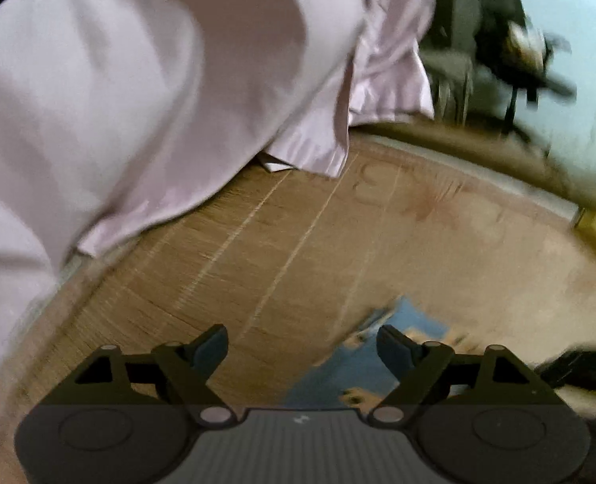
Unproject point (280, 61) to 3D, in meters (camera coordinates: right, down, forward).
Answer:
(-0.016, -0.158, 0.218)

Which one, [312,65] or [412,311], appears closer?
[412,311]

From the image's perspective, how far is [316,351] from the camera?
198 millimetres

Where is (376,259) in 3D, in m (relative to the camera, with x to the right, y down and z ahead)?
(0.071, 0.015, 0.256)

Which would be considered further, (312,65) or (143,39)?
(312,65)

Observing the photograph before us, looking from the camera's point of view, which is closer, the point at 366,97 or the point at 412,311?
the point at 412,311

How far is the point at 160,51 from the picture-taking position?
19.2cm

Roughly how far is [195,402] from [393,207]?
28.9cm

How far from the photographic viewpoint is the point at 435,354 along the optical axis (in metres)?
0.084

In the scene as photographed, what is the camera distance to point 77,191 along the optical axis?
0.701 ft

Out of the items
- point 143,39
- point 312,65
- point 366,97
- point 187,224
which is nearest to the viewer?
point 143,39

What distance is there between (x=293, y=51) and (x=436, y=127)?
0.275 metres

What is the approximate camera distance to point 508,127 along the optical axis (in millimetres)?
1183

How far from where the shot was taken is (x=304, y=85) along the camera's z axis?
25.3 centimetres

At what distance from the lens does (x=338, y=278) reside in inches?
9.58

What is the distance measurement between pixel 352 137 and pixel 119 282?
37.0cm

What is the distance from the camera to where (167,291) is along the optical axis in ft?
0.771

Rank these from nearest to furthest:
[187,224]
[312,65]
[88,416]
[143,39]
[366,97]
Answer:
[88,416] → [143,39] → [312,65] → [187,224] → [366,97]

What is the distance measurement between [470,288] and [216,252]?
239 millimetres

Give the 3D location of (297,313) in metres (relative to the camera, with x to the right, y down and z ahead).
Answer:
(-0.001, 0.056, 0.220)

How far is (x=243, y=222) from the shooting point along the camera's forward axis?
294 mm

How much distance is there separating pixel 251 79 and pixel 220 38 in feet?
0.164

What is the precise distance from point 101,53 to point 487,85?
1668 millimetres
